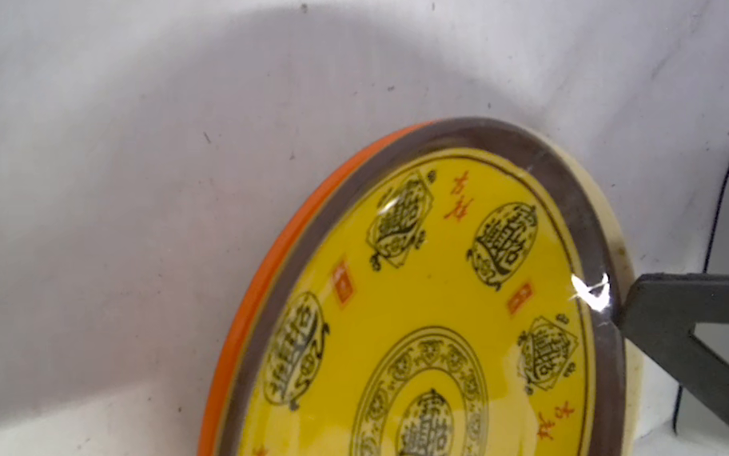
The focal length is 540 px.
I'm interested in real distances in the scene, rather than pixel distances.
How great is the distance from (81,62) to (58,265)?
39mm

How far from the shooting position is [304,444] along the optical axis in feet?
0.40

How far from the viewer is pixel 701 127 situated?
0.24 meters

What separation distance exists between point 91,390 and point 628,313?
153 mm

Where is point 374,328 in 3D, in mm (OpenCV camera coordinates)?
(1, 23, 135)

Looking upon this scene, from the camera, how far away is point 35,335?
96mm

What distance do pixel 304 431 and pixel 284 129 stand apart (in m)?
0.07

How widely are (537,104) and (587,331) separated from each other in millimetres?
65

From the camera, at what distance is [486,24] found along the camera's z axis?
0.558ft

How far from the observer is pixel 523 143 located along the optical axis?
14.9cm

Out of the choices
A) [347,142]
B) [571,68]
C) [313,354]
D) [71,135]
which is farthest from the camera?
[571,68]

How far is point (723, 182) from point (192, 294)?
0.720 feet

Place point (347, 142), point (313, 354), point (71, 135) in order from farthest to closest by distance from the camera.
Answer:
point (347, 142) → point (313, 354) → point (71, 135)

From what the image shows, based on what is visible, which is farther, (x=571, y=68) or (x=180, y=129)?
(x=571, y=68)

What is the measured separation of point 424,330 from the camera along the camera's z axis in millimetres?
146

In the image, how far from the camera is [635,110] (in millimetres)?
214

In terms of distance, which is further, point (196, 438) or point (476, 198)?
point (476, 198)

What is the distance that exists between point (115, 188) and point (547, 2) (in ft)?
0.46

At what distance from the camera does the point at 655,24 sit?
21.8 centimetres

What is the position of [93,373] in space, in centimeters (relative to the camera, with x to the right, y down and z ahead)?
(-5.8, 2.9, 10.4)

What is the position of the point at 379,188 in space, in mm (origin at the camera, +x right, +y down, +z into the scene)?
(2, -8, 125)

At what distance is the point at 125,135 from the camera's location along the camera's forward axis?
0.353 ft

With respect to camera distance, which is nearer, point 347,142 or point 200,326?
point 200,326
